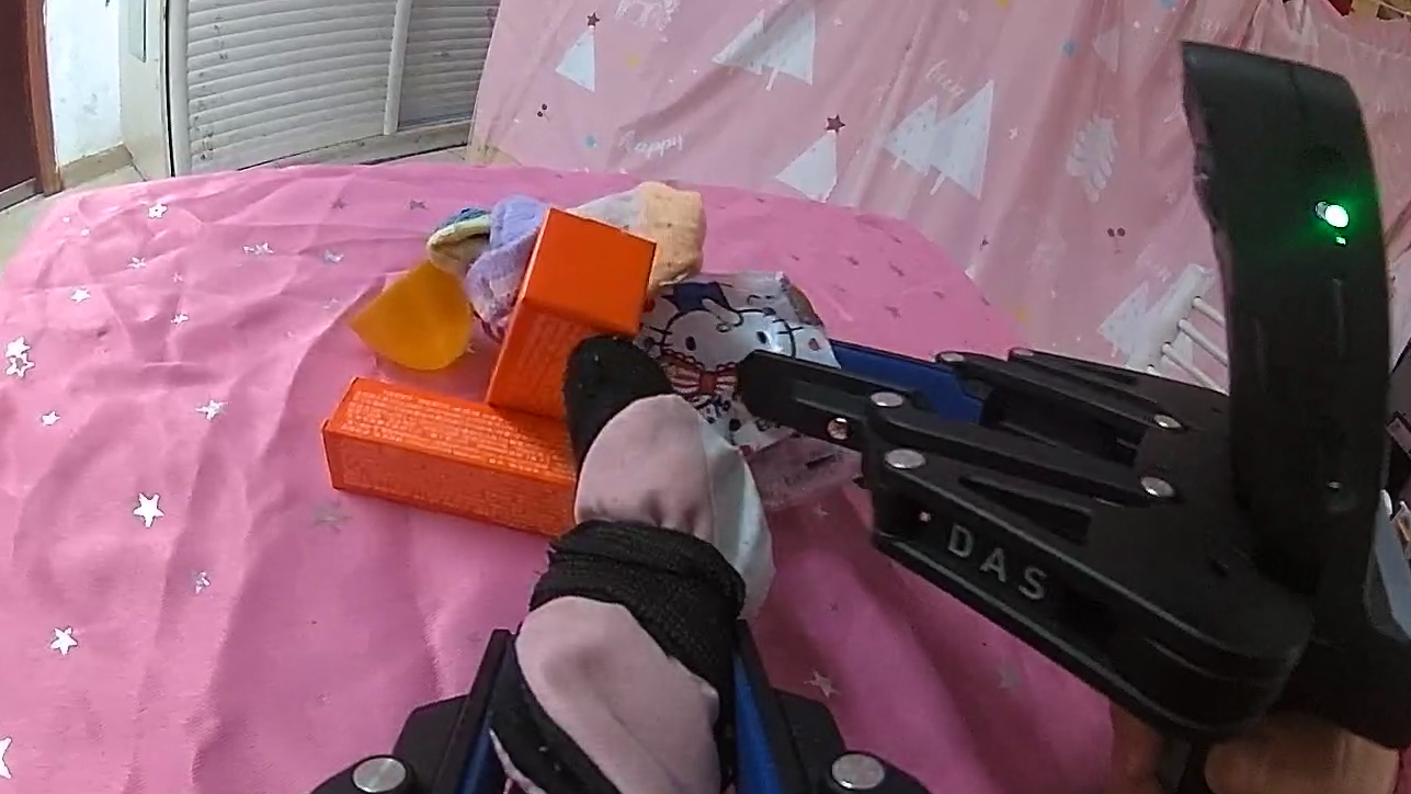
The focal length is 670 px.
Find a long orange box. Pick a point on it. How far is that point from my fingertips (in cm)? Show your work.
Where the fingertips would meet: pixel (615, 655), depth ≈ 13.1 cm
Long orange box: pixel (402, 444), depth ≈ 16.6 cm
Ahead = object depth - fingertip depth = 16.6 - 13.1 = 3.5 cm
Right of the fingertips ≈ -5.4 cm
Down from the fingertips ≈ -4.4 cm
Straight-line distance = √(ahead² + right² + down²) = √(3.5² + (-5.4)² + (-4.4)²) = 7.8 cm
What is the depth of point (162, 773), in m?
0.112
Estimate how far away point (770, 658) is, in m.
0.173
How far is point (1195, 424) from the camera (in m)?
0.117
